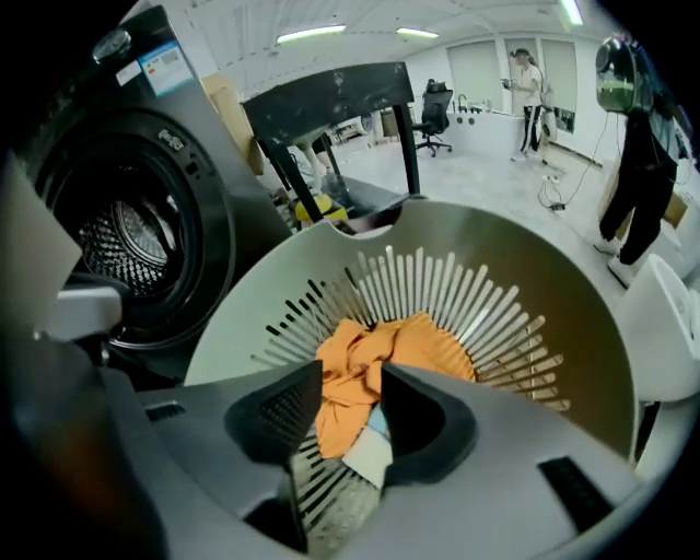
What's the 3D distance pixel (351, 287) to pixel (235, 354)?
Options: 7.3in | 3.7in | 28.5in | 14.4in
7.3in
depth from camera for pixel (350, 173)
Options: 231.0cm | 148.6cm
231.0cm
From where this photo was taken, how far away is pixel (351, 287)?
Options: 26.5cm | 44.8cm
26.5cm
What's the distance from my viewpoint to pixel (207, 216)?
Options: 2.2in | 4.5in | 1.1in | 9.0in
9.0in
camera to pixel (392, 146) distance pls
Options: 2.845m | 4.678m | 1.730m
2.845m
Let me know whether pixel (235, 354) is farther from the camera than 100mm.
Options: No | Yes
Yes
